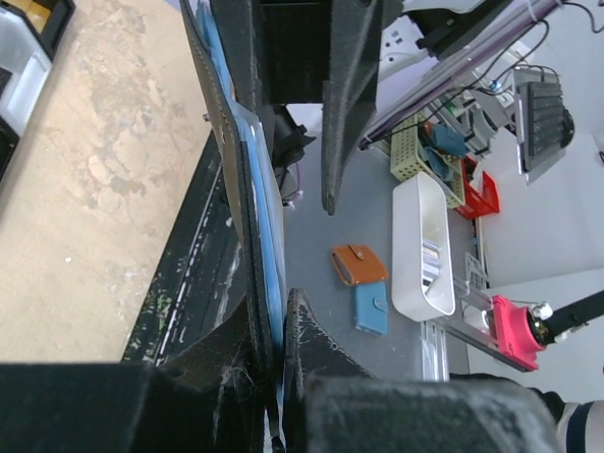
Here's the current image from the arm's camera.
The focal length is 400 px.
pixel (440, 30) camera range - 18.7 inches
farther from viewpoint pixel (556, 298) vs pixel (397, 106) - Pixel (556, 298)
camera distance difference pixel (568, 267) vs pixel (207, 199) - 74.2 inches
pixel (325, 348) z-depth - 3.5 inches
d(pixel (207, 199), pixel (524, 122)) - 20.8 inches
